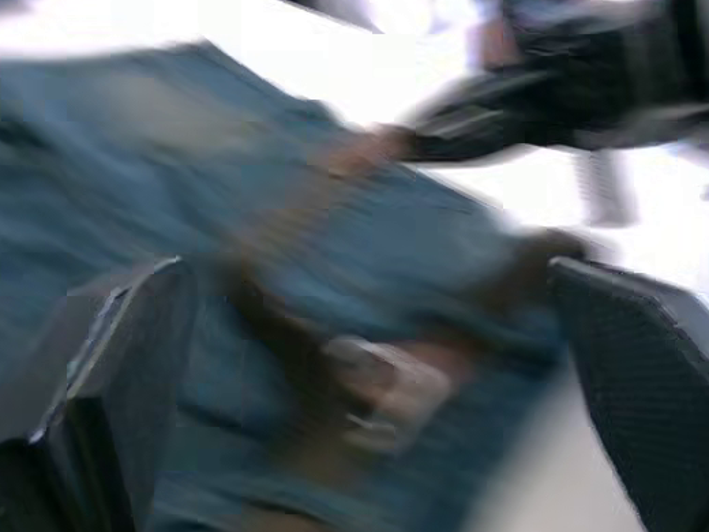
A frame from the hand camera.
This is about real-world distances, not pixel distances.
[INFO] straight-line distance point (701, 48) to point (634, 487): 7.1 inches
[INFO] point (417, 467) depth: 8.7 inches
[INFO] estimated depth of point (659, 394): 2.9 inches
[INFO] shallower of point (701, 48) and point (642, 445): Point (642, 445)
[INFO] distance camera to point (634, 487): 3.1 inches
